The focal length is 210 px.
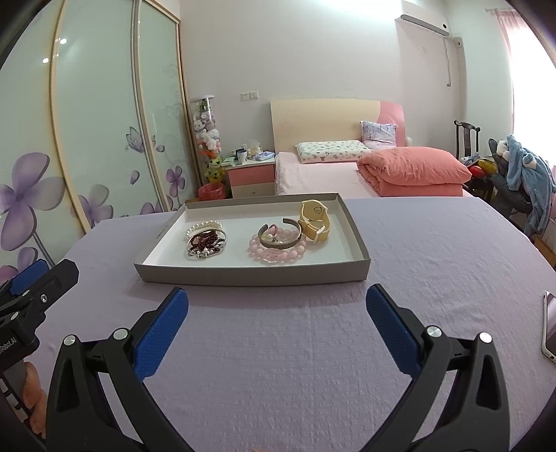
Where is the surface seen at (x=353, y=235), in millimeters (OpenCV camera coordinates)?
(113, 14, 308)

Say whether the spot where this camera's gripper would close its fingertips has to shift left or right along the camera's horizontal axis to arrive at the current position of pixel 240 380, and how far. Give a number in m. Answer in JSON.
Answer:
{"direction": "left", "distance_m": 0.035}

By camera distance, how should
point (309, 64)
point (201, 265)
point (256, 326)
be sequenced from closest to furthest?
point (256, 326) < point (201, 265) < point (309, 64)

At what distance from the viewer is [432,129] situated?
1.97 metres

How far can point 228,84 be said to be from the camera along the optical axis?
5.950 feet

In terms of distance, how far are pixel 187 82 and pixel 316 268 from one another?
2408mm

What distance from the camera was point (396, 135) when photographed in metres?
1.95

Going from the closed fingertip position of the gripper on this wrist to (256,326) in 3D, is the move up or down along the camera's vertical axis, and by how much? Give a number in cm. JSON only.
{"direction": "down", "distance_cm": 7.1}

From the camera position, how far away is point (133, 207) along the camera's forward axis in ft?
3.81

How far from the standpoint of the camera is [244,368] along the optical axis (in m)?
0.17

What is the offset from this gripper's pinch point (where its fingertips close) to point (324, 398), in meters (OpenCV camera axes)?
(0.038, 0.110, 0.007)

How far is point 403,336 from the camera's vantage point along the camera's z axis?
6.5cm

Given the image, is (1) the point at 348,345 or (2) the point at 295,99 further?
(2) the point at 295,99

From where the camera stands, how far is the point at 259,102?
6.306ft

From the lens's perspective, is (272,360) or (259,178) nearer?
(272,360)

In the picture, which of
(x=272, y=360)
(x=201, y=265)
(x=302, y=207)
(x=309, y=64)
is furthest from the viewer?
(x=309, y=64)

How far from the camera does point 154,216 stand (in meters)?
0.48

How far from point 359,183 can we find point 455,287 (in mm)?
1218

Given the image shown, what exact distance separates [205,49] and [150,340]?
2531 mm

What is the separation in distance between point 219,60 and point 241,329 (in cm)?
239.4

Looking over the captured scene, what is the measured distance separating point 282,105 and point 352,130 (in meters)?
0.76

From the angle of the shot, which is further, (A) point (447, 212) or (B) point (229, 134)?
(B) point (229, 134)

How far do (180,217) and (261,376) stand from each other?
35.0 cm

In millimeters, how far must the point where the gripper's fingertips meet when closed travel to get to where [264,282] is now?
130

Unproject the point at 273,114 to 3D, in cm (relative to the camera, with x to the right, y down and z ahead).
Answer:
(-4.2, -111.3, 193.6)

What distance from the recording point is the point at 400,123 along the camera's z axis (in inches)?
75.12

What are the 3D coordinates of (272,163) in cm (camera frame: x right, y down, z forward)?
(-4.5, -57.0, 190.8)
